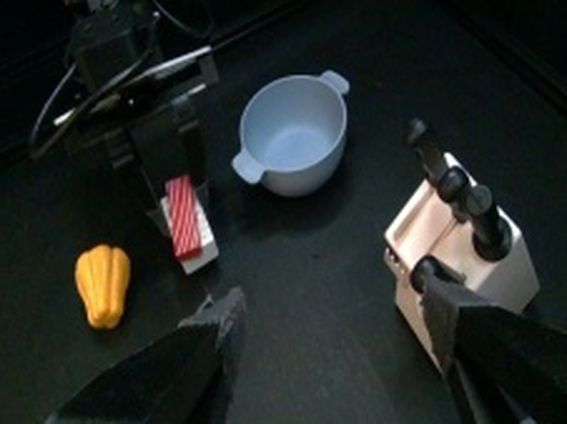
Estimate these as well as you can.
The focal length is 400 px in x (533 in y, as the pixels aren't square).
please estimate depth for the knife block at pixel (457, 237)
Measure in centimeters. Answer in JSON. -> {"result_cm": 31.8}
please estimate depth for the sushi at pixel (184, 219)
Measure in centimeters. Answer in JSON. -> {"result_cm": 42.9}
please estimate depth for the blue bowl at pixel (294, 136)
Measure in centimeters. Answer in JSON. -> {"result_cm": 52.2}
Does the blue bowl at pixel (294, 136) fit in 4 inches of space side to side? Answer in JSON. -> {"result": false}
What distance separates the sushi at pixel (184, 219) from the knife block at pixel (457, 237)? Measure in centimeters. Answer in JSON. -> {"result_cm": 28.1}
